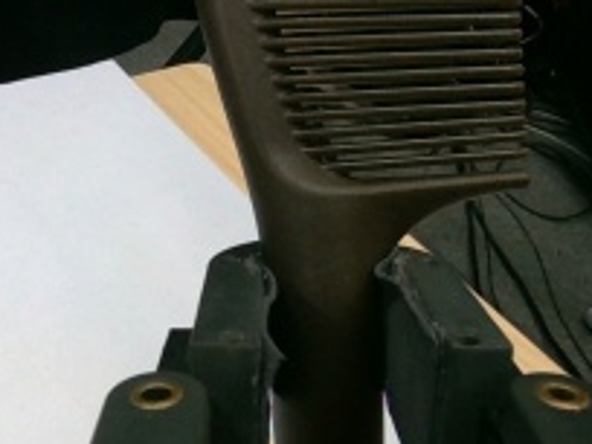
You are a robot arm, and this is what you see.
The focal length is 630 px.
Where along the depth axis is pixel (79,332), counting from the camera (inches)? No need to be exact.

13 inches

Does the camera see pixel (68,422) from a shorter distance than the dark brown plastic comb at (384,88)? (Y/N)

N

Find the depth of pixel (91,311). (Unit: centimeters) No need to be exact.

34 centimeters

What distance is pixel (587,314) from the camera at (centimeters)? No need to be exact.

133 centimeters

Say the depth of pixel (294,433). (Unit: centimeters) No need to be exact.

10 centimeters

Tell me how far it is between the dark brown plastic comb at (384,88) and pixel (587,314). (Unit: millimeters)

1383 millimeters

